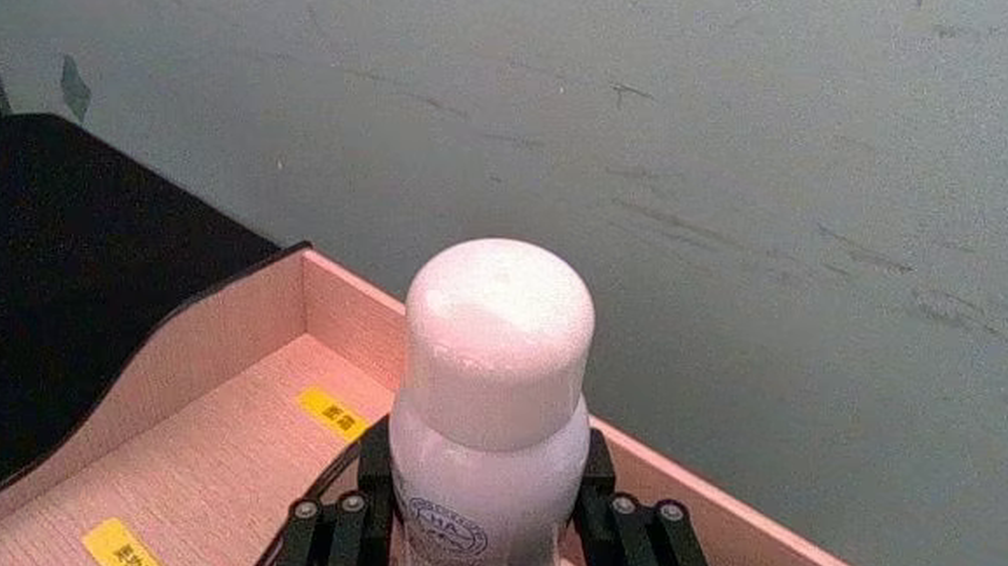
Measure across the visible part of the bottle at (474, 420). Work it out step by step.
Real size ≈ 3.9 cm
Edge pixels: (390, 417), (587, 425)
Size in the image = √((587 - 390)² + (425 - 417)²) = 197 px
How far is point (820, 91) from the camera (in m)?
0.282
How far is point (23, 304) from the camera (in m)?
0.501
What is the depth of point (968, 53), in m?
0.247
